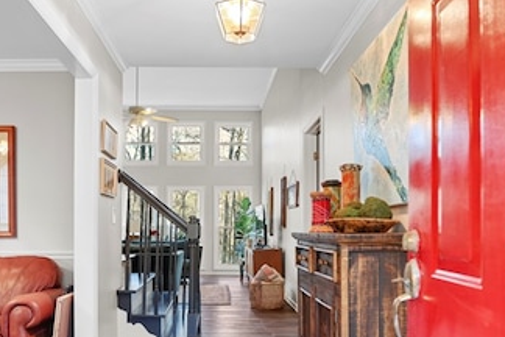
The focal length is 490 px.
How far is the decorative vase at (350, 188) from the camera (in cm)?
286.5
